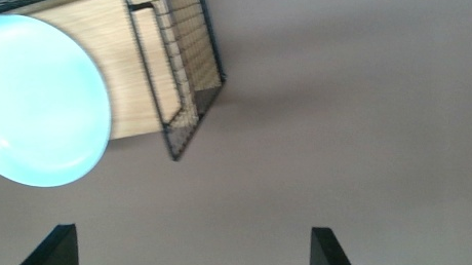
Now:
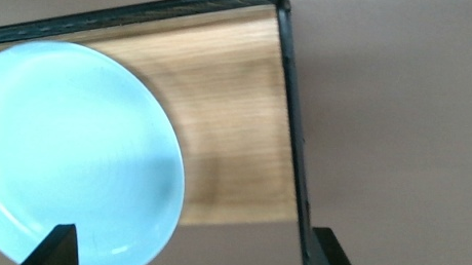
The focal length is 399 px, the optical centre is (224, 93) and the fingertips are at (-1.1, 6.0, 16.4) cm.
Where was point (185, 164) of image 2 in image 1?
[110, 93]
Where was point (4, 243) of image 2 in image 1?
[0, 168]
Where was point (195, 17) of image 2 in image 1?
out of view
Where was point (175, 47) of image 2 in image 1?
[91, 9]
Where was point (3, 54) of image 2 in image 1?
out of view
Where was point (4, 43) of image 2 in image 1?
out of view
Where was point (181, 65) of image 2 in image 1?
[96, 22]
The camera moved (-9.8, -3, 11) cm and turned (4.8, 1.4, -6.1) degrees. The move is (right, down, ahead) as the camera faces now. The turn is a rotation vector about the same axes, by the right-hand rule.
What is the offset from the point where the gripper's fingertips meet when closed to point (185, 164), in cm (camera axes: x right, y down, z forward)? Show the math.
In image 1: (110, 93)
Lens distortion: small
Corrected for the turn = (110, 93) rotated by (-4.8, -1.4, 6.1) degrees = (98, 114)
Disparity in x = 98 − 185 = -87 px
Pixels from centre = 98 − 224 = -126 px
Depth = (focal length × move right − pixels from centre × move ahead) ÷ disparity = (399 × (-9.8) − (-126) × 11) ÷ (-87) = (-3910.2 − (-1386)) ÷ (-87) = -2524.2 ÷ (-87) = 29.0 cm
Right of the camera = (x − centre x) × depth ÷ focal length = (185 − 224) × 29.0 ÷ 399 = -2.8 cm
Down from the camera = (y − centre y) × depth ÷ focal length = (164 − 93) × 29.0 ÷ 399 = 5.2 cm
From the fingertips = (right, down, depth) − fingertips = (-2.8, 5.2, 29.0) − (-1.1, 6.0, 16.4) = (-1.7, -0.8, 12.6) cm
Between the fingers? no
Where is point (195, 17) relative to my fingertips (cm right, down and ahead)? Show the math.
In image 1: out of view, so can't triangulate
Depth ≈ 27.1 cm
Right of the camera = (x − centre x) × depth ÷ focal length = (195 − 224) × 27.1 ÷ 399 = -2.0 cm
Down from the camera = (y − centre y) × depth ÷ focal length = (17 − 93) × 27.1 ÷ 399 = -5.2 cm
From the fingertips = (right, down, depth) − fingertips = (-2.0, -5.2, 27.1) − (-1.1, 6.0, 16.4) = (-0.9, -11.2, 10.7) cm
Between the fingers? no
